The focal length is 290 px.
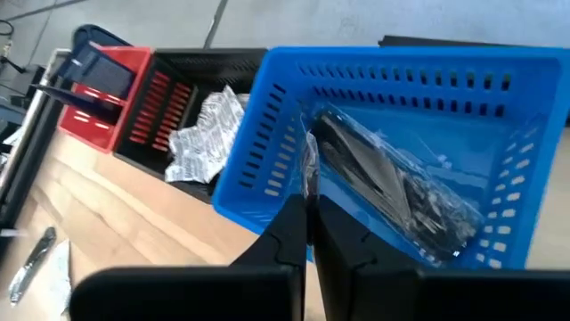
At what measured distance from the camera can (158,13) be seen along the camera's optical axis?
222.9 cm

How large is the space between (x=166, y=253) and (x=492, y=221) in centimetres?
26.2

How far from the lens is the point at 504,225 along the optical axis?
118 mm

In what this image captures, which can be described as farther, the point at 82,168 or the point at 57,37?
the point at 57,37

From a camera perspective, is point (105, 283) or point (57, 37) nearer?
point (105, 283)

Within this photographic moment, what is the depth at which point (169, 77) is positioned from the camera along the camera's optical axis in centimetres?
29.6

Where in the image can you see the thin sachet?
[310,189]

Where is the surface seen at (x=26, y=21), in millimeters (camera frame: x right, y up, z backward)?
(-3817, 2031, -4275)

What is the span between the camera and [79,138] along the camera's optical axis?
0.321 m

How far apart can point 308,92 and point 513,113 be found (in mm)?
123

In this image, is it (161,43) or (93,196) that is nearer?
(93,196)

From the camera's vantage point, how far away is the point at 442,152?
16.9cm

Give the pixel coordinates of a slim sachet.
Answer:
[310, 169]

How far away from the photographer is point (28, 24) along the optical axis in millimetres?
4205

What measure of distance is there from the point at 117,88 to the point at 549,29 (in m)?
1.155

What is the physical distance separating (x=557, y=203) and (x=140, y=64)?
351mm

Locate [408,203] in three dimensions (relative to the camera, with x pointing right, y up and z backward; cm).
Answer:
(7.4, -2.7, -17.0)

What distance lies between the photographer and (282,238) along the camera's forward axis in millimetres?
71

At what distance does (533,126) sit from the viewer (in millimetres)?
124
